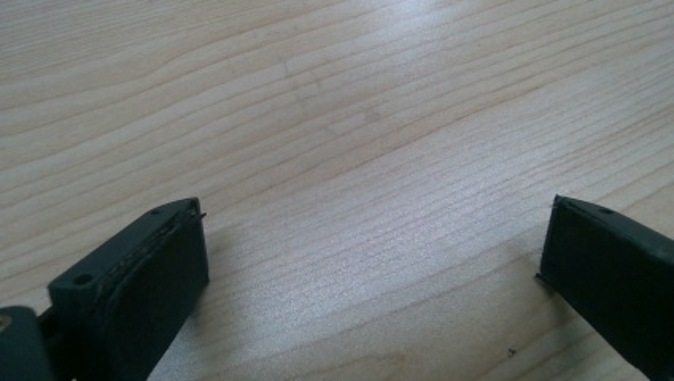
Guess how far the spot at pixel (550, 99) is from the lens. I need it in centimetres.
Roughly 12.4 centimetres
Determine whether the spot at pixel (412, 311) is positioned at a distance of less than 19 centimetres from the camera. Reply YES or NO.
YES
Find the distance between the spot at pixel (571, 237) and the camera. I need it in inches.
Roughly 3.0 inches
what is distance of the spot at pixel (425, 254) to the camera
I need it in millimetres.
Roughly 99 millimetres
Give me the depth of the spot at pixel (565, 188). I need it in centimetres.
Roughly 10.8 centimetres
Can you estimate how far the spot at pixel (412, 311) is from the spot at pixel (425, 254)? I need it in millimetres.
Roughly 17 millimetres
